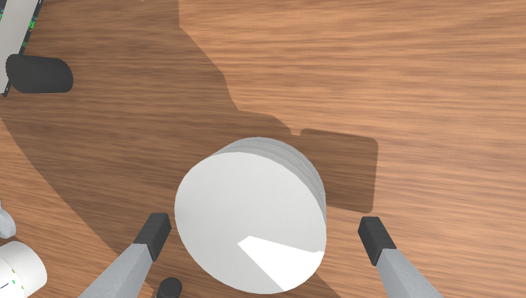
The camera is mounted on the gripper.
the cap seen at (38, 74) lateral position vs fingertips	110 millimetres to the left.
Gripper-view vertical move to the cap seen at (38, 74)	Up.
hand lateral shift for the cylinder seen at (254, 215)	4 millimetres to the left.
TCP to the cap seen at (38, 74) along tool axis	45 millimetres.
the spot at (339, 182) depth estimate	99 millimetres.
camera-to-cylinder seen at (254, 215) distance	84 millimetres.
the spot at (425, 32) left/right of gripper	Right.
